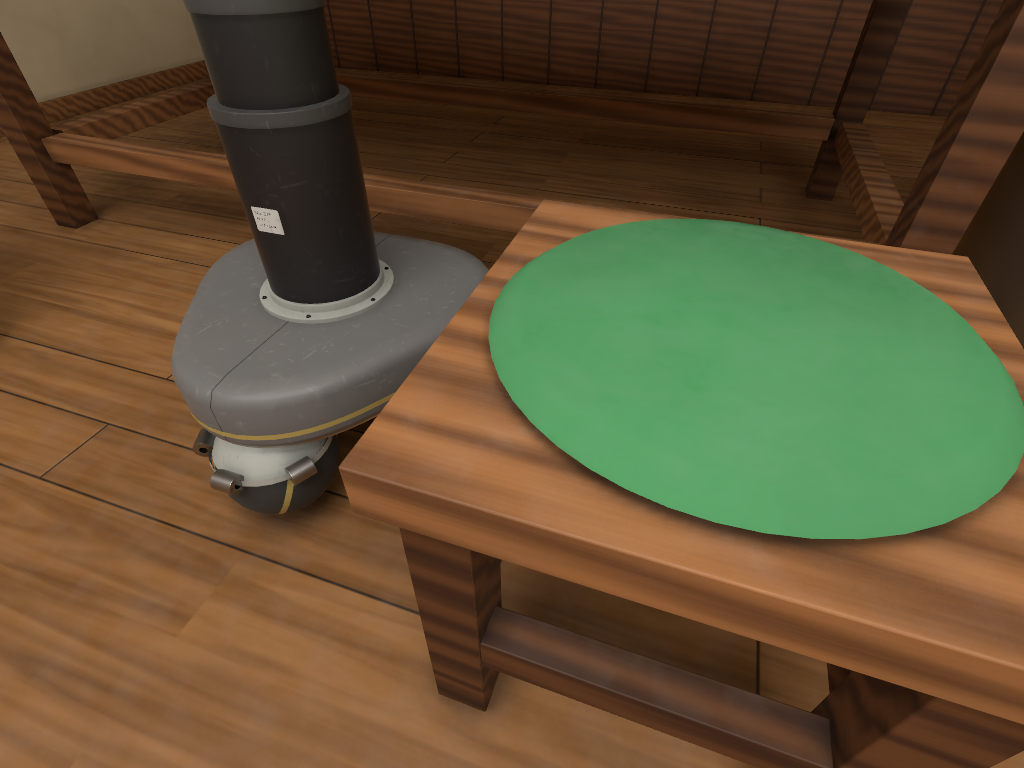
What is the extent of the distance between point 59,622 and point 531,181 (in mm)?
1658

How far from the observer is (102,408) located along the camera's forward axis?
3.272ft

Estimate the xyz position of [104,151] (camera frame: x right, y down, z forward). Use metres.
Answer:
(-1.046, -0.597, 1.385)

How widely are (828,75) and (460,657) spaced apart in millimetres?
2989

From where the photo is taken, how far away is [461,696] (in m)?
0.608

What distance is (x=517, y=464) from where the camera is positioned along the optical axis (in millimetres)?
348

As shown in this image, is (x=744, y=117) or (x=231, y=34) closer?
(x=231, y=34)

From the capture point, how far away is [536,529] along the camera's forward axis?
12.40 inches

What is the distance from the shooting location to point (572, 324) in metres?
0.424

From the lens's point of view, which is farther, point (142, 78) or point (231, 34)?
point (142, 78)

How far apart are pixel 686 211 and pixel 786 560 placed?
1.549m

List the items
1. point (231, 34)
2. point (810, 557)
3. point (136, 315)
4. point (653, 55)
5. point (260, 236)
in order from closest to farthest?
1. point (810, 557)
2. point (231, 34)
3. point (260, 236)
4. point (136, 315)
5. point (653, 55)

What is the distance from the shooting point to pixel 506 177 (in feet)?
6.153

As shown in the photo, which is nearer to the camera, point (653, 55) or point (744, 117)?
point (744, 117)

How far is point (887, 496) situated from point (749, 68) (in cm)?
290.1

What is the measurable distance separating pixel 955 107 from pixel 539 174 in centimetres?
127.6

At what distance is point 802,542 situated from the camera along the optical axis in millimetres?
304

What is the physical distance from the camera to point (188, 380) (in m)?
0.665

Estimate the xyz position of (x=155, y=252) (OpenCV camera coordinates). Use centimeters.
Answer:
(-96.4, -35.6, 146.0)

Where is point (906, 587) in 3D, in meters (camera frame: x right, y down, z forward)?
(0.207, 0.107, 0.284)

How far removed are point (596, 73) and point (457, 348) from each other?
112.91 inches

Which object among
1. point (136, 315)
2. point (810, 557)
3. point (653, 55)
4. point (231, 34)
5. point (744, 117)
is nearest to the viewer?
point (810, 557)

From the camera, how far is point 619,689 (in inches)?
18.43
